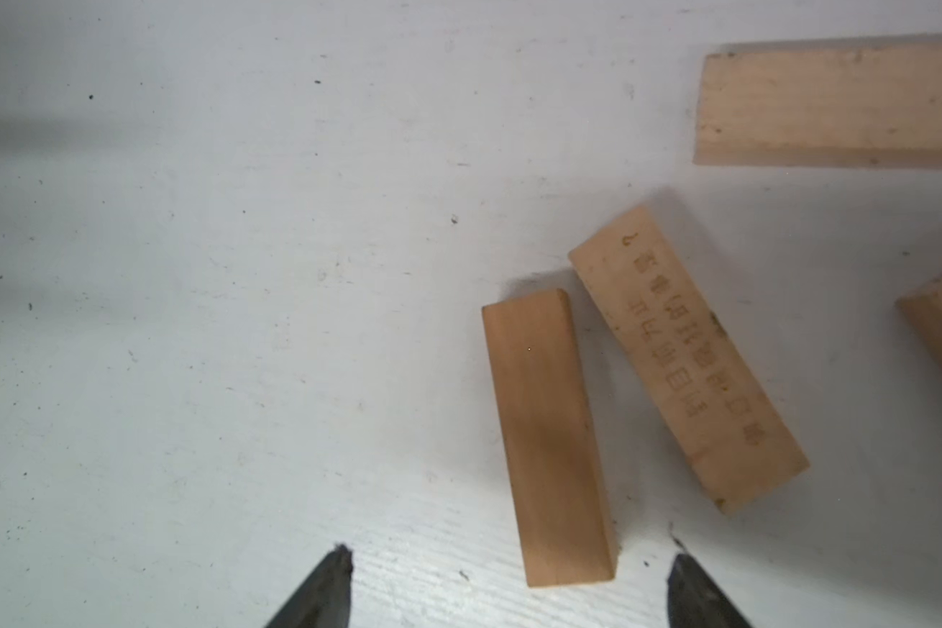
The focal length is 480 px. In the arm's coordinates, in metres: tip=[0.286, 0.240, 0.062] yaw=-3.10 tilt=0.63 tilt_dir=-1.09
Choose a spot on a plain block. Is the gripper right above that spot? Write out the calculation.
Plain block: pixel (546, 438)
Where the gripper would land: (543, 520)
Error right in the picture ≈ 0.001 m
Error up in the picture ≈ 0.021 m
Picture right, in the arm's axes = (cos(yaw), sin(yaw)) = (cos(-3.10), sin(-3.10)) = (-0.999, -0.042)
Picture up, in the arm's axes = (-sin(yaw), cos(yaw)) = (0.042, -0.999)
Move = error right * picture right + error up * picture up = 0.001 * (-0.999, -0.042) + 0.021 * (0.042, -0.999) = (0.000, -0.021) m
New position = tip + move = (0.286, 0.240) + (0.000, -0.021) = (0.286, 0.219) m
Distance to move = sqrt(0.000^2 + (-0.021)^2) = 0.021 m
Lined up (within 0.02 m)? 0.021 >= 0.02, so no
